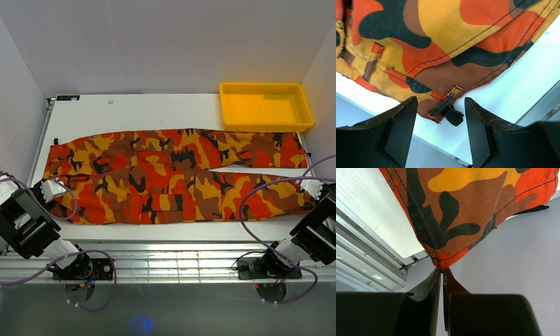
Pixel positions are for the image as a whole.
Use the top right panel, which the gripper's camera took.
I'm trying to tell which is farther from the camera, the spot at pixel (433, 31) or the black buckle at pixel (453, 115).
black buckle at pixel (453, 115)
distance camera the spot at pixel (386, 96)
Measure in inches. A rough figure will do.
8
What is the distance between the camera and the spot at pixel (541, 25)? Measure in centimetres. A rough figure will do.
13
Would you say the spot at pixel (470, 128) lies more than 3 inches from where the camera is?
yep
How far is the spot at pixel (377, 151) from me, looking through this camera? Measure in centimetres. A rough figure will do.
7
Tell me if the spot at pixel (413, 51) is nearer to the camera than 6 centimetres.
nope
